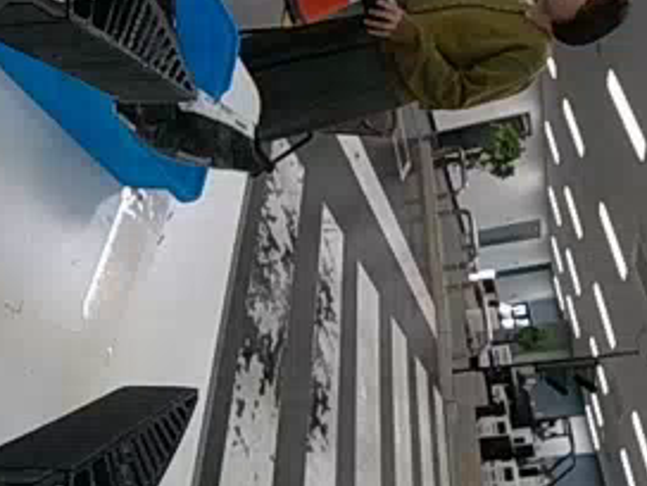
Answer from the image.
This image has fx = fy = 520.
At what distance from the camera does the spot at pixel x=534, y=139 appear? Measure in metres. Round it. Number only.
=> 7.7
The spot at pixel x=381, y=125 — depth? Measure in metres. Round it. Number only.
=> 2.3
please estimate depth for the spot at pixel x=524, y=36
Measure in metres. Round it. Number only.
=> 1.5
What distance separates the spot at pixel x=629, y=113 from the camera? Measure in metres. Round it. Number only.
=> 5.0
